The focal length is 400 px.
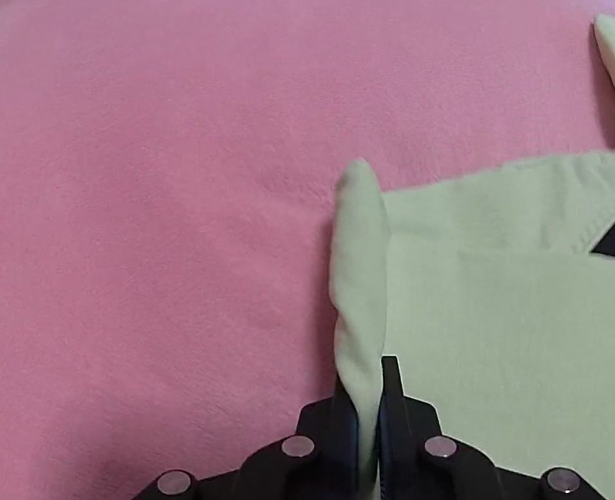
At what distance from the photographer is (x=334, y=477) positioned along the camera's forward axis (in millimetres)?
71

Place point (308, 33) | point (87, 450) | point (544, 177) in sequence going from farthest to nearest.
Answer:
point (308, 33) → point (544, 177) → point (87, 450)

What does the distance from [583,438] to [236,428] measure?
0.393 feet

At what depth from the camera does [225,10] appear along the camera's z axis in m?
0.249

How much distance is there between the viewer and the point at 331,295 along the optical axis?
128 mm

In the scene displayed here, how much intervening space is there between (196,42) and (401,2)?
155 mm

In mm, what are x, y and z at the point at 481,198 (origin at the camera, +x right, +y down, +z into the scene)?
(74, -23, 157)

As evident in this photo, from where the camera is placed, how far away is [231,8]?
250 millimetres

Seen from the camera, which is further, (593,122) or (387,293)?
(593,122)

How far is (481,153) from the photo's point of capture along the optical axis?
0.561ft

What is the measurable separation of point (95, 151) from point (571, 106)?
0.275 meters

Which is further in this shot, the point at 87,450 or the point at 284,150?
the point at 284,150

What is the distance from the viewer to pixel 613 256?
13.7cm

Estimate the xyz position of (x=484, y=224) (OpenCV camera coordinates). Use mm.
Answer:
(72, -11, 150)

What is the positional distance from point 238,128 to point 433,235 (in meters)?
0.103

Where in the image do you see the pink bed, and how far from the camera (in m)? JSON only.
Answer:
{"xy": [135, 155], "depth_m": 0.175}

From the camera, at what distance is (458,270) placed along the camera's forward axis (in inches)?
5.46

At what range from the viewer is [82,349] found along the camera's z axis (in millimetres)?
128
